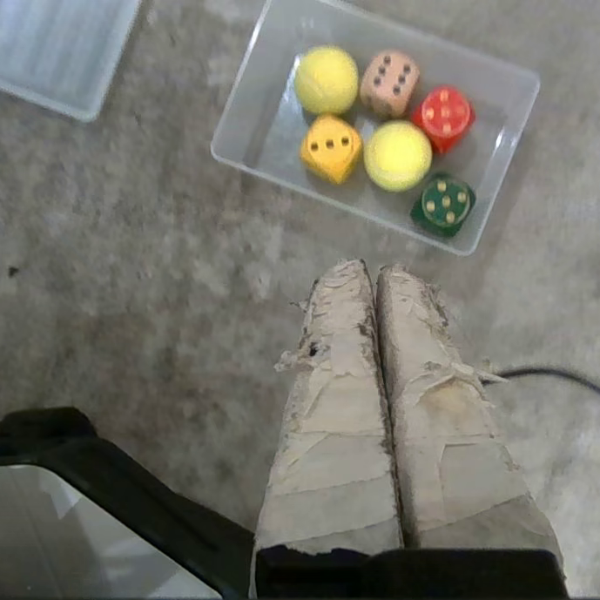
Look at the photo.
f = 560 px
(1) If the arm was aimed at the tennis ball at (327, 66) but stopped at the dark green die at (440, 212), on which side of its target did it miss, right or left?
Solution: right
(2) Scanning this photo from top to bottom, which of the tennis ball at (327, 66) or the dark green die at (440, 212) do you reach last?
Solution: the dark green die
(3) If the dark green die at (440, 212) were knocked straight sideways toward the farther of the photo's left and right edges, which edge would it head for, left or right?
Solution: left
